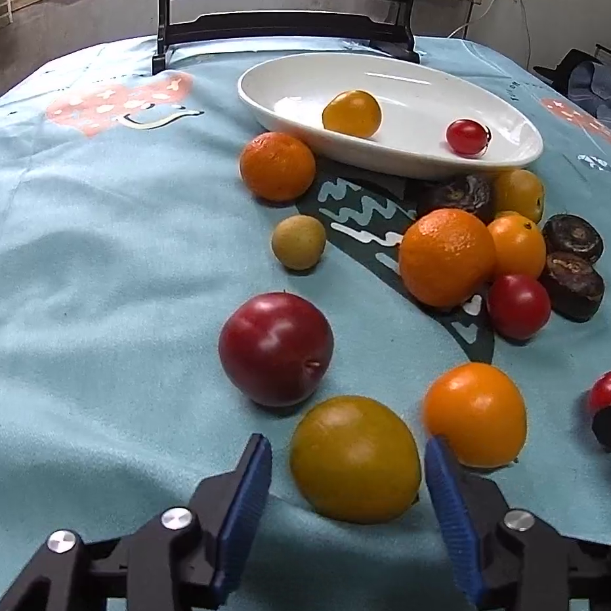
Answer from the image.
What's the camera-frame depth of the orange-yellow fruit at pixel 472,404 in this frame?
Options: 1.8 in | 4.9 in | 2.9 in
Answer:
4.9 in
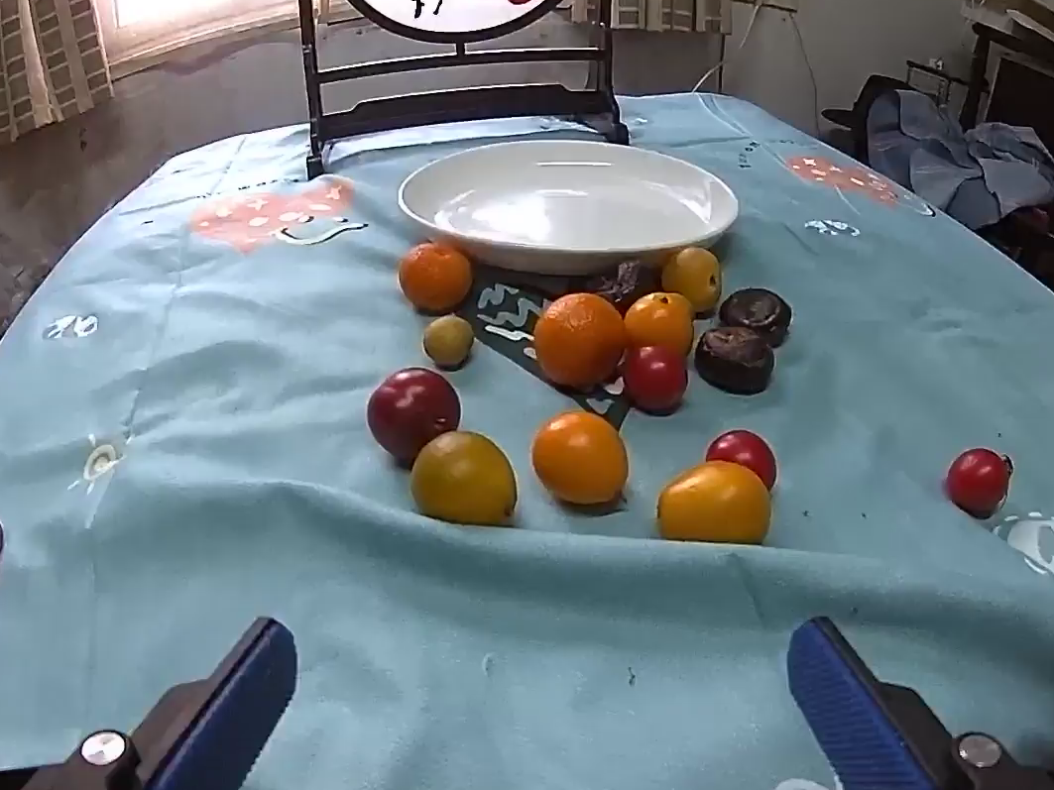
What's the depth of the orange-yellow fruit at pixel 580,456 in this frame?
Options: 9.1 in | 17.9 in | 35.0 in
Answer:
9.1 in
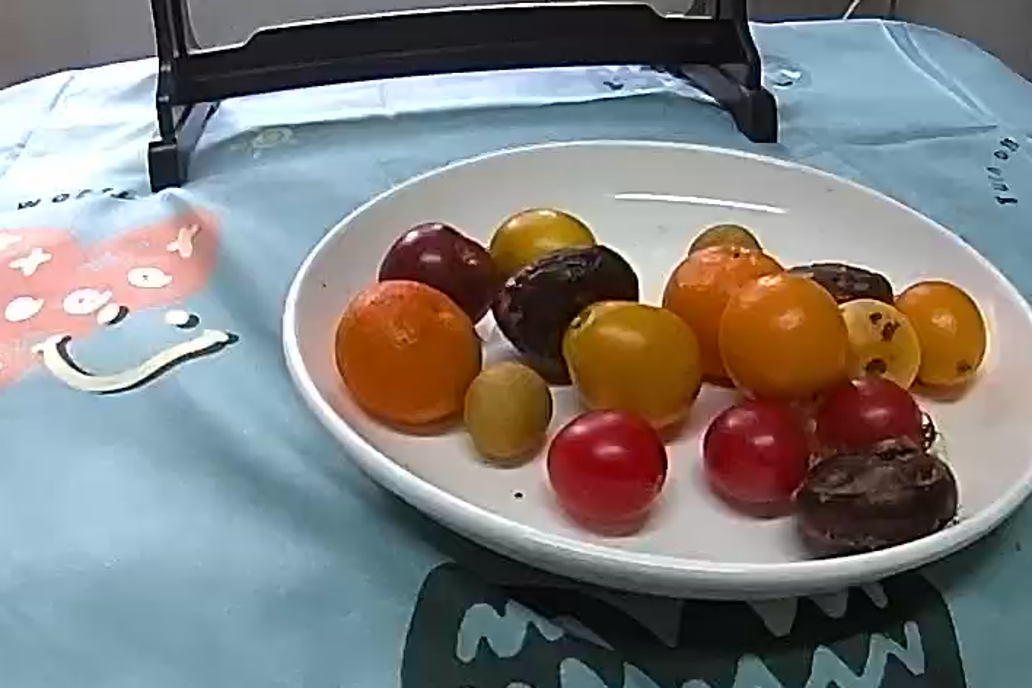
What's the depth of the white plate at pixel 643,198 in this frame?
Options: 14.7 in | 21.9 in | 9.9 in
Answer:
14.7 in
